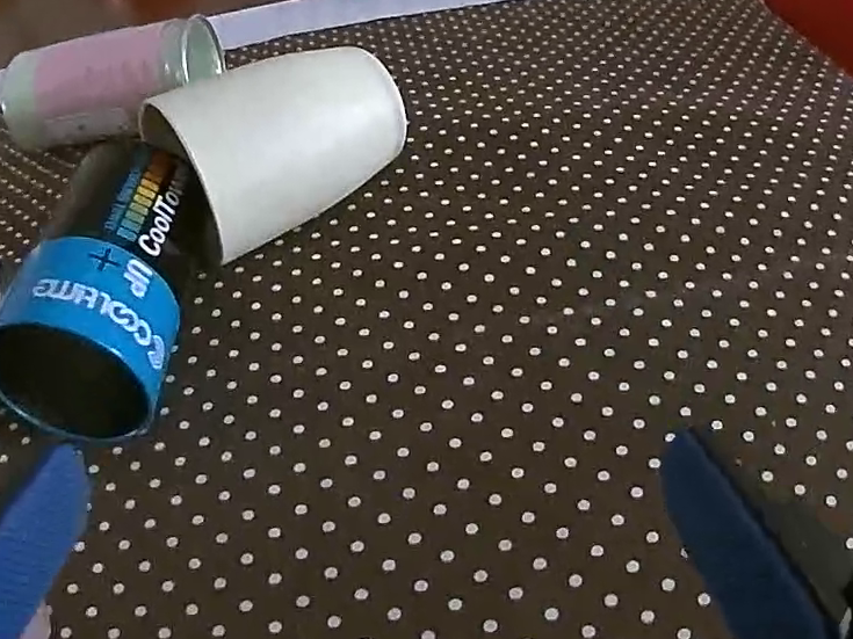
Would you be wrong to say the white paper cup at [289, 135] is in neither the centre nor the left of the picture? yes
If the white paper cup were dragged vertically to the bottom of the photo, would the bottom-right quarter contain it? no
